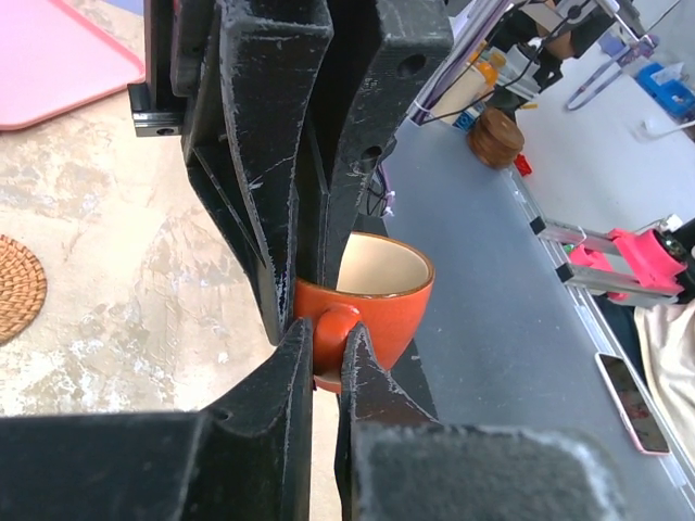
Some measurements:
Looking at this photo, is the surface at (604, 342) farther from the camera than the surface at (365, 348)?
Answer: Yes.
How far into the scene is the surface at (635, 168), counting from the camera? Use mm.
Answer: 2019 mm.
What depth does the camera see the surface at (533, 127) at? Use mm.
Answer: 2408 mm.
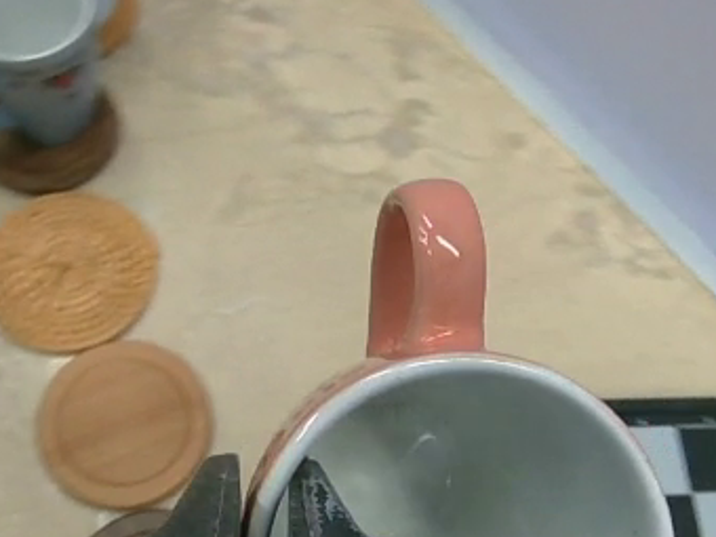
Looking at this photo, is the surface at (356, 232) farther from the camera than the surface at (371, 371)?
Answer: Yes.
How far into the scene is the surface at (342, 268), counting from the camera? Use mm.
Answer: 479 mm.
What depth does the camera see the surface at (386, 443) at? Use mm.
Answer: 173 mm.
